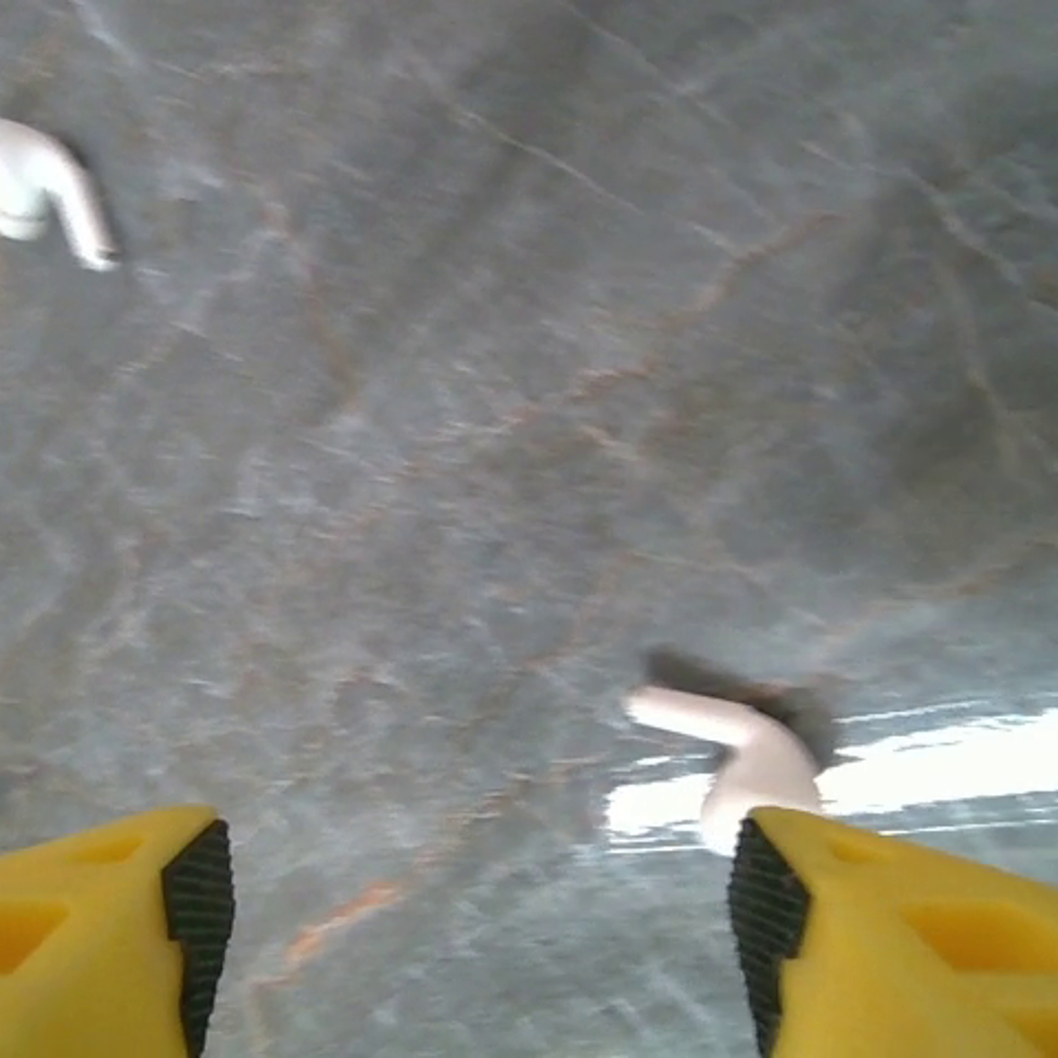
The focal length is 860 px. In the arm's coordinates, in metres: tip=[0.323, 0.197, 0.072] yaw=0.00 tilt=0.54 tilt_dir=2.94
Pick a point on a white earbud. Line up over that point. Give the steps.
White earbud: at (20, 170)
Spot straight below the gripper: (657, 635)
Gap right in the picture ≈ -0.124 m
Gap up in the picture ≈ 0.072 m
Picture right, in the arm's axes = (cos(yaw), sin(yaw)) = (cos(0.00), sin(0.00)) = (1.000, 0.000)
Picture up, in the arm's axes = (-sin(yaw), cos(yaw)) = (0.000, 1.000)
Move = gap right · picture right + gap up · picture up = -0.124 · (1.000, 0.000) + 0.072 · (0.000, 1.000) = (-0.124, 0.072) m
New position = tip + move = (0.323, 0.197) + (-0.124, 0.072) = (0.199, 0.269) m
Distance to move = √((-0.124)² + 0.072²) = 0.143 m
Lined up before moving (within 0.02 m)? 0.143 ≥ 0.02, so no
